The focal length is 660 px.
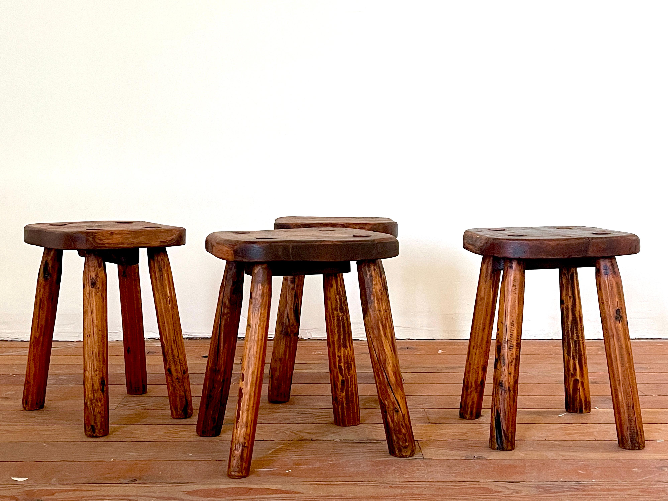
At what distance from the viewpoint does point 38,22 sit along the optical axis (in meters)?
2.46

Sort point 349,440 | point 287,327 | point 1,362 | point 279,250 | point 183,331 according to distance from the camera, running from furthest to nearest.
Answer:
point 183,331 → point 1,362 → point 287,327 → point 349,440 → point 279,250

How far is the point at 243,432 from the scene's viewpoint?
1.29 metres

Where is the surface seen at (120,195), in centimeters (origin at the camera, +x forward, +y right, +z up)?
(250, -80, 21)

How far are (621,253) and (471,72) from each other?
127 centimetres

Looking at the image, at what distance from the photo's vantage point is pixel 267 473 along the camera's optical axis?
50.7 inches

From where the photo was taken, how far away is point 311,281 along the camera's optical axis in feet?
8.27

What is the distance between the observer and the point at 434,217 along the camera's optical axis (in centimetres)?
252

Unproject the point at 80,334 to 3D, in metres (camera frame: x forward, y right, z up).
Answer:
(2.53, -0.96, -0.32)

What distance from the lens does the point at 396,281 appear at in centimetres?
254

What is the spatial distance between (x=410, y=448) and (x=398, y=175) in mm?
1320

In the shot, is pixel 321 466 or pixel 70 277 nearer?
pixel 321 466

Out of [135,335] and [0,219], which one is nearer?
[135,335]

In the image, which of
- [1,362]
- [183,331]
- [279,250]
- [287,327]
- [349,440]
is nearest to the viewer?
[279,250]

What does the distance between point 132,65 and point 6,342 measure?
1.13m

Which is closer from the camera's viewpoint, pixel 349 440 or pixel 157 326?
pixel 349 440

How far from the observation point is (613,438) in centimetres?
147

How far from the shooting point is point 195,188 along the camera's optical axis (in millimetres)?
2496

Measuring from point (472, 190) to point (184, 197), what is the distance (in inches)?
42.7

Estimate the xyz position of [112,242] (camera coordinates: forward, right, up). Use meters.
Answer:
(1.49, -0.50, 0.02)

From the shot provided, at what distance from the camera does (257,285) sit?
1.29 metres

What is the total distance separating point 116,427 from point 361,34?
5.32 ft

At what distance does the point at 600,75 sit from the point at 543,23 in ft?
0.93
